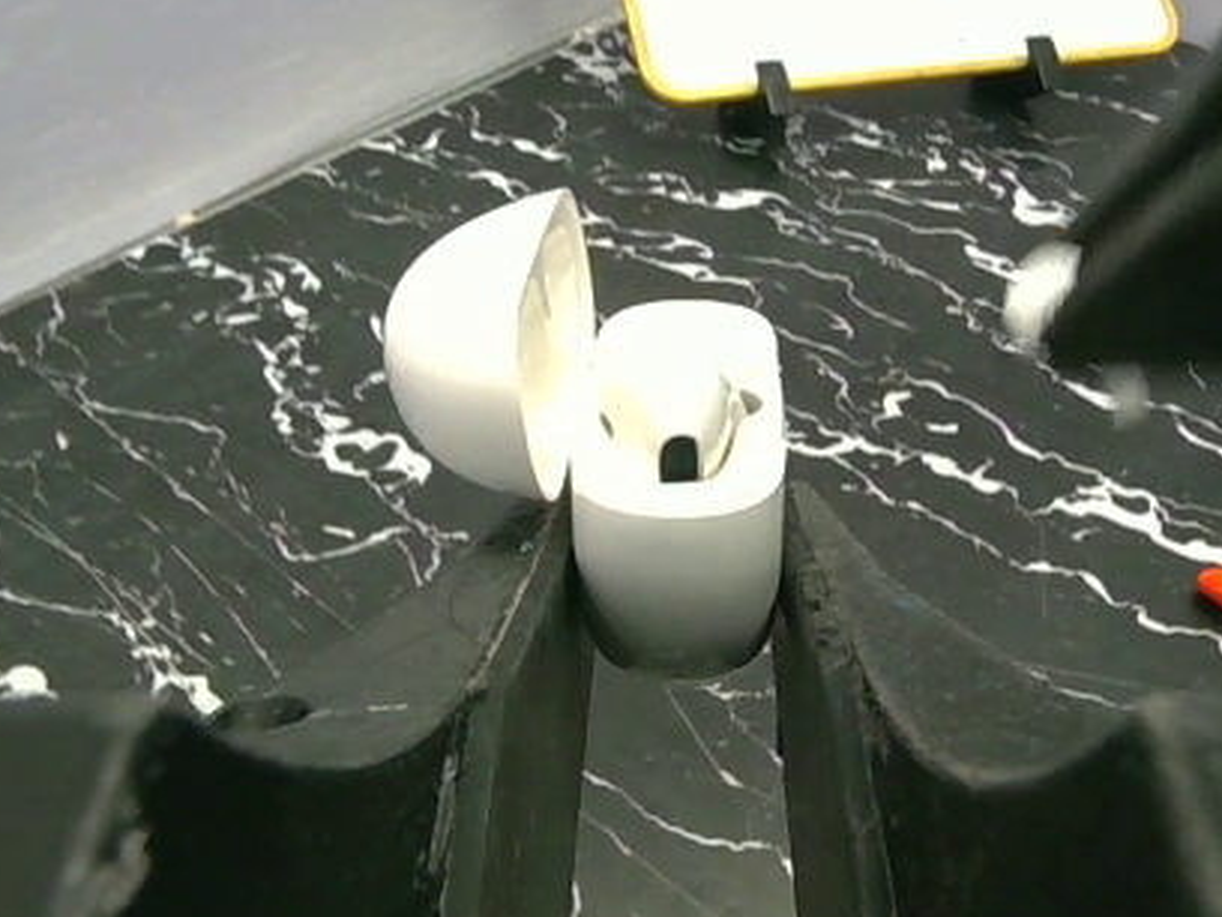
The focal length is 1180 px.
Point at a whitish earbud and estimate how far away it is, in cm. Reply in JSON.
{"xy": [675, 415], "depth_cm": 10.9}
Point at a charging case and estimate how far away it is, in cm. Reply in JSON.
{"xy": [501, 370], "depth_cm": 10.4}
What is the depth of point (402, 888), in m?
0.06
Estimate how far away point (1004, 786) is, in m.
0.04
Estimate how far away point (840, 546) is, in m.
0.12
